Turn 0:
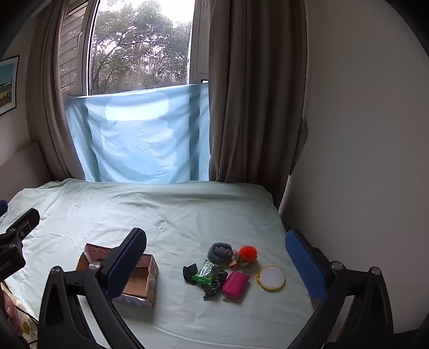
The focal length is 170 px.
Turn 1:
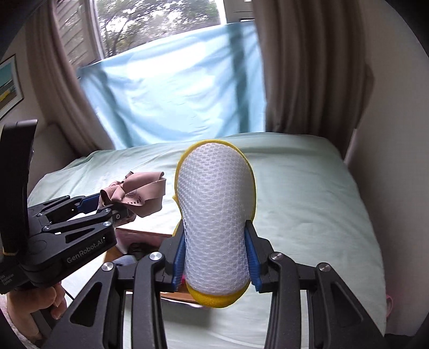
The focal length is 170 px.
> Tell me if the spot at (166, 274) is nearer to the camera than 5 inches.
yep
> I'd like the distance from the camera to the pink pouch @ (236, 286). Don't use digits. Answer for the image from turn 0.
eighteen inches
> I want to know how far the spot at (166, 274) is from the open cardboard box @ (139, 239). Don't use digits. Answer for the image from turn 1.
eighteen inches
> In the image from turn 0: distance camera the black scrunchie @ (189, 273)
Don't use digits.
twenty inches
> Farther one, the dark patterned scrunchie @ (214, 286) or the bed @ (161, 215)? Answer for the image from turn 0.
the bed
